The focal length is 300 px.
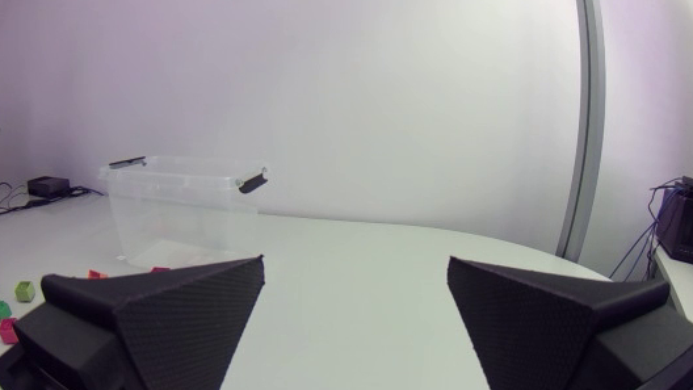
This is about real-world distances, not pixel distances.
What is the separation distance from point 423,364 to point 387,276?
0.220 meters

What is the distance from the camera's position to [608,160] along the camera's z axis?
732 millimetres

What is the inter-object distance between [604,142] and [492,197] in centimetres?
49.1

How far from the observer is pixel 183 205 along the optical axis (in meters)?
0.378

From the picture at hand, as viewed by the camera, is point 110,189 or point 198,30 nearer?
point 110,189

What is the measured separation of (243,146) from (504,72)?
76.5 centimetres

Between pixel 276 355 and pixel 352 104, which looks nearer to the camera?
pixel 276 355

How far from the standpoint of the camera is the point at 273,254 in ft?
1.869

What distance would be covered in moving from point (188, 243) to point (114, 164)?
0.231m

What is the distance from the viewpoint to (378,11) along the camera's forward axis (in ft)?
2.251

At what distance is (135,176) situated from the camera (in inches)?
13.86

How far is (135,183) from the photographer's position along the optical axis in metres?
0.354

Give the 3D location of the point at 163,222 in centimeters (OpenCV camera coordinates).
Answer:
(-27.5, 4.2, 38.7)

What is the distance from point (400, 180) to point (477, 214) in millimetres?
251

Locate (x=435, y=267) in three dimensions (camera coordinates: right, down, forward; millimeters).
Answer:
(171, 141, 552)

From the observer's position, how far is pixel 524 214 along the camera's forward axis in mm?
799

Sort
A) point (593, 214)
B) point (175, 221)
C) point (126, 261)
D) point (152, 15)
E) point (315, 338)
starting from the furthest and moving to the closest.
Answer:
1. point (593, 214)
2. point (152, 15)
3. point (126, 261)
4. point (175, 221)
5. point (315, 338)

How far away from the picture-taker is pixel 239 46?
2.355ft

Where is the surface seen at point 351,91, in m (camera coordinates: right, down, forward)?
(0.010, -0.269, 0.744)

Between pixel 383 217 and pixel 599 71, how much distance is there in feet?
2.244

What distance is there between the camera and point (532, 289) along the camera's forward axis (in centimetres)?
5.5

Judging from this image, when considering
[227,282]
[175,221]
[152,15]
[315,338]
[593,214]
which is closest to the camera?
[227,282]

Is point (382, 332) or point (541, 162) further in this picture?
point (541, 162)
